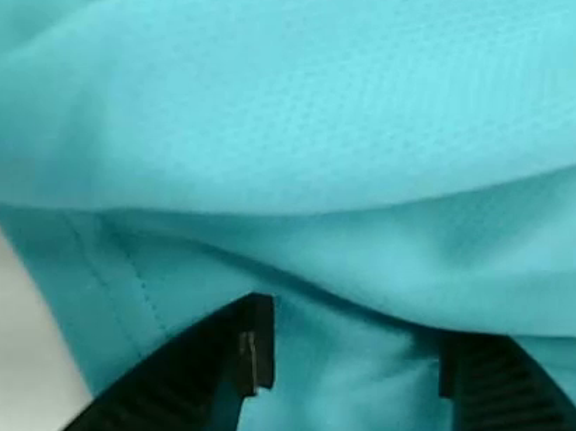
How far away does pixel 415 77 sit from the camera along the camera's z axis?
0.087 meters

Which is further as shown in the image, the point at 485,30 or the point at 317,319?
the point at 317,319

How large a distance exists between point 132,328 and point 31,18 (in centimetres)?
6.2

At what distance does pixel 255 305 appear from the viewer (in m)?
0.123

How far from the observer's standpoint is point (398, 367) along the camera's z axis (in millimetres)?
133

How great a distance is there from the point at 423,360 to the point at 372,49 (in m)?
0.072

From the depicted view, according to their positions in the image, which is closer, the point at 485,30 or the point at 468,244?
the point at 485,30

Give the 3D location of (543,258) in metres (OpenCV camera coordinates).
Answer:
(0.046, 0.008, 0.113)

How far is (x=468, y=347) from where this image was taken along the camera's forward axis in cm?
11.5

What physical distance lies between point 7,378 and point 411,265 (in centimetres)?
8.8

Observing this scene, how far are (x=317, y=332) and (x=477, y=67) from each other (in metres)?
0.066

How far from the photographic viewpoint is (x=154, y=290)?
12.9cm

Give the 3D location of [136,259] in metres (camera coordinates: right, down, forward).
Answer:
(-0.031, 0.009, 0.129)

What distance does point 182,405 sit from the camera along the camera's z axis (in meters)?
0.097

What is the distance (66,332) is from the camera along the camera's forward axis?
0.428ft

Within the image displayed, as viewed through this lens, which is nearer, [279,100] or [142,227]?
[279,100]

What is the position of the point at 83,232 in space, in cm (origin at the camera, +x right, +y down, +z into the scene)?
(-4.1, 0.4, 12.9)

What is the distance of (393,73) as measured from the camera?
0.284ft

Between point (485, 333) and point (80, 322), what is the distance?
80mm

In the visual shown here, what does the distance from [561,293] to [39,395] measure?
10.8 centimetres

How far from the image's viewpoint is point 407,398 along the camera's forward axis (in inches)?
5.25
